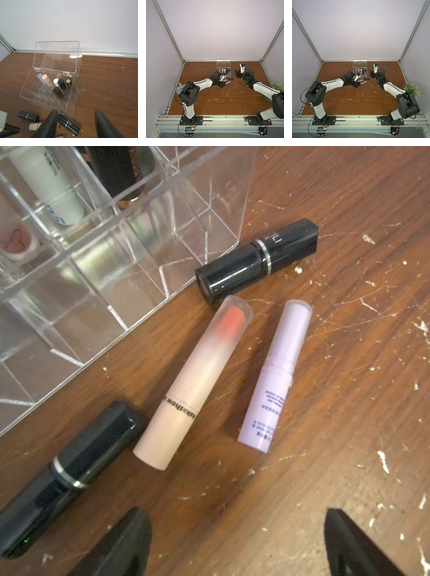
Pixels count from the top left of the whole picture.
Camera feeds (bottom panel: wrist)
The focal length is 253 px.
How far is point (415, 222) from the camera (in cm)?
19.3
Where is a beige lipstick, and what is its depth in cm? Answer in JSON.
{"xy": [193, 382], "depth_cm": 12.9}
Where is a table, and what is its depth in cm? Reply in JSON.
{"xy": [419, 241], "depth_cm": 19.0}
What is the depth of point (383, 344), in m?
0.169
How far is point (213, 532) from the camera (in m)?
0.134
